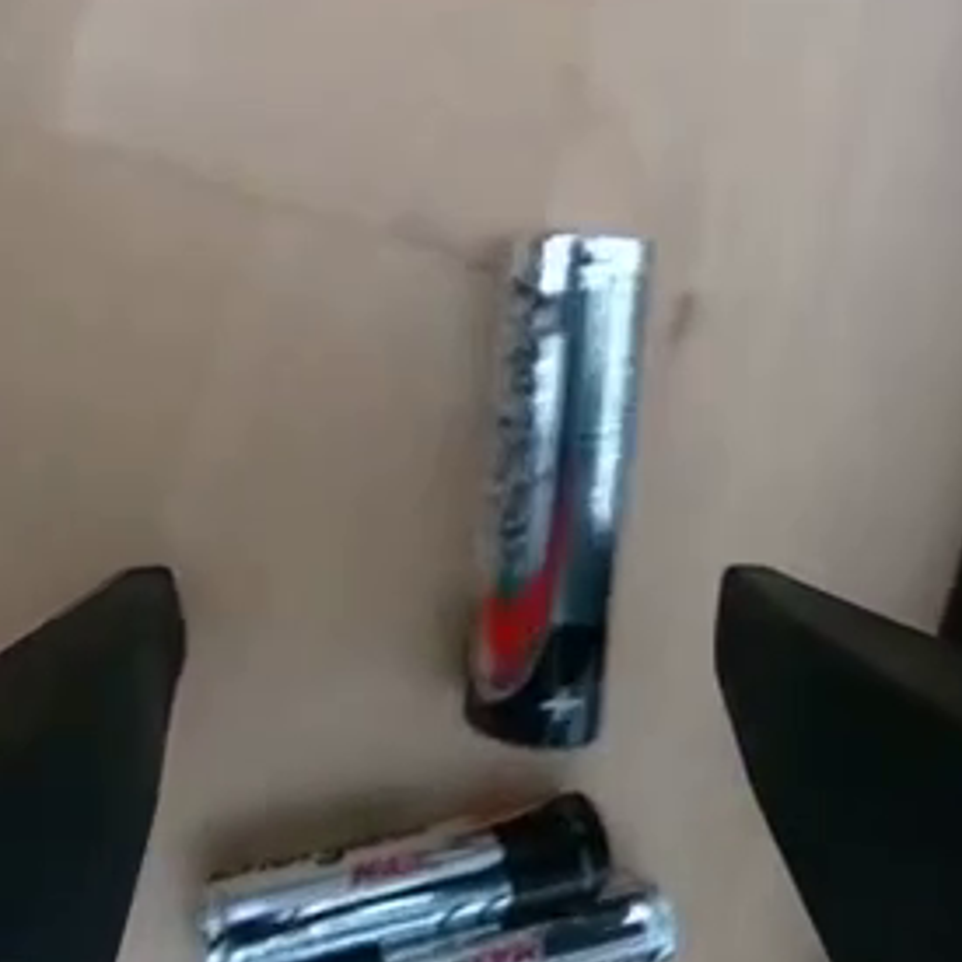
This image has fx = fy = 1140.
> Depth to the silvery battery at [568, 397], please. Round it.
It's roughly 10 cm from the lens.
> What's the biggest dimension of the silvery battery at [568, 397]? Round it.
About 5 cm.
